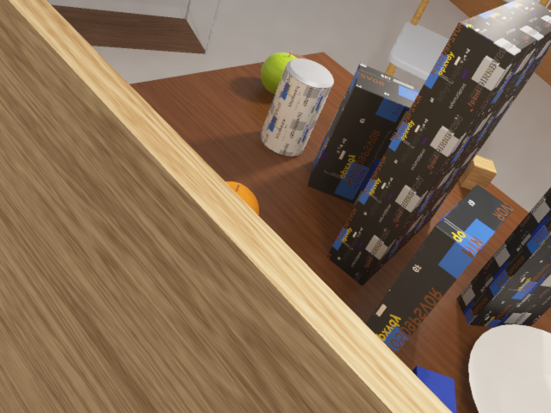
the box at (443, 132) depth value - 53.3 centimeters
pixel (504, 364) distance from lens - 63.6 centimeters
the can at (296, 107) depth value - 74.7 centimeters
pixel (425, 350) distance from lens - 62.4 centimeters
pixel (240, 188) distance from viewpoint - 62.4 centimeters
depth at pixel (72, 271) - 34.8 centimeters
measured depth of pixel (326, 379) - 21.2 centimeters
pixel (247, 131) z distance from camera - 82.0 centimeters
